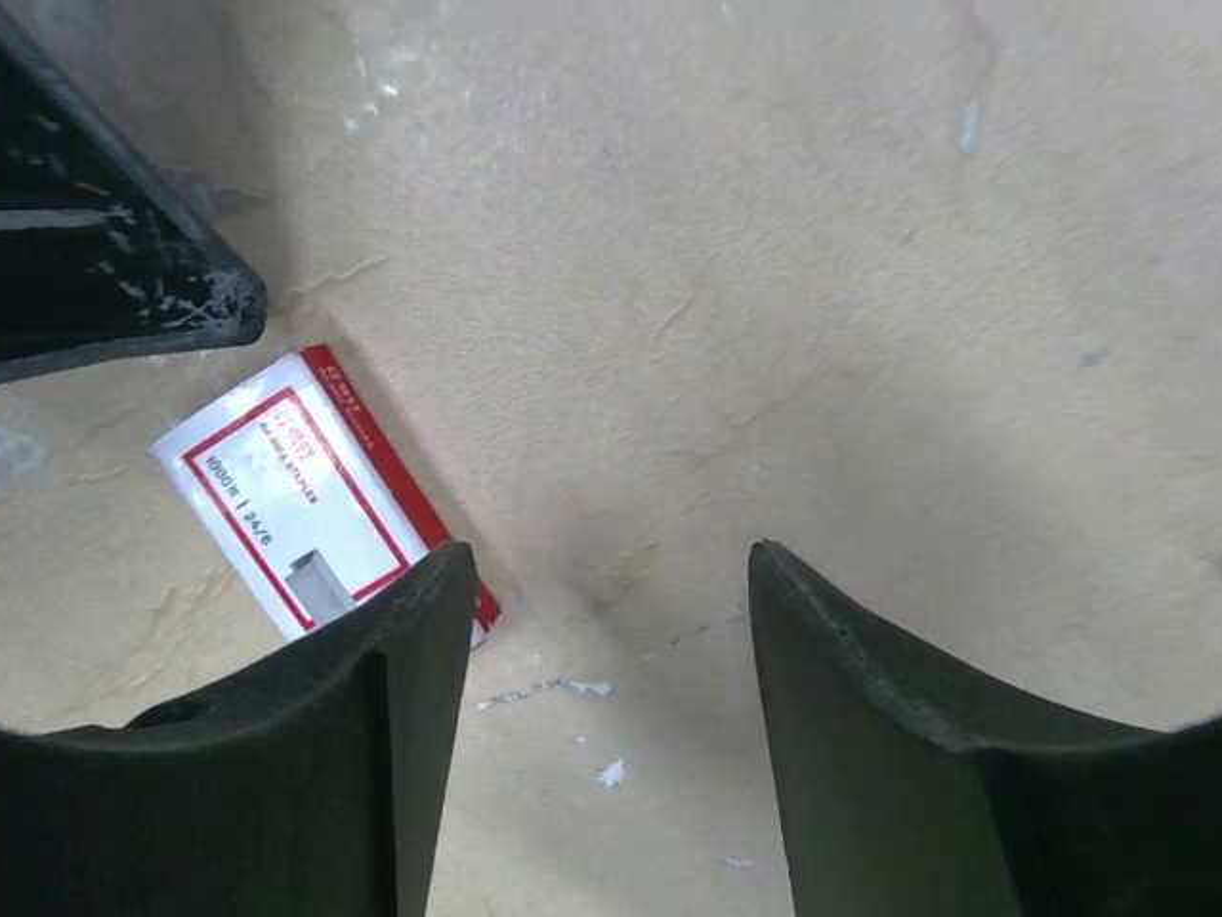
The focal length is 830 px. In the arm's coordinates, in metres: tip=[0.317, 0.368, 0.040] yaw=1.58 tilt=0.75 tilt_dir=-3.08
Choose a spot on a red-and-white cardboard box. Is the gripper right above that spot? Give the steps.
Red-and-white cardboard box: pixel (296, 486)
Going straight down, the gripper lands at: (617, 522)
Offset right in the image ≈ -0.068 m
Offset up in the image ≈ 0.008 m
Image right, in the arm's axes = (cos(yaw), sin(yaw)) = (cos(1.58), sin(1.58)) = (-0.009, 1.000)
Image up, in the arm's axes = (-sin(yaw), cos(yaw)) = (-1.000, -0.009)
Move = offset right × image right + offset up × image up = -0.068 × (-0.009, 1.000) + 0.008 × (-1.000, -0.009) = (-0.007, -0.068) m
Goal = tip + move = (0.317, 0.368) + (-0.007, -0.068) = (0.310, 0.300) m
Length of the move = √((-0.007)² + (-0.068)²) = 0.068 m
Lined up (within 0.02 m)? 0.068 ≥ 0.02, so no
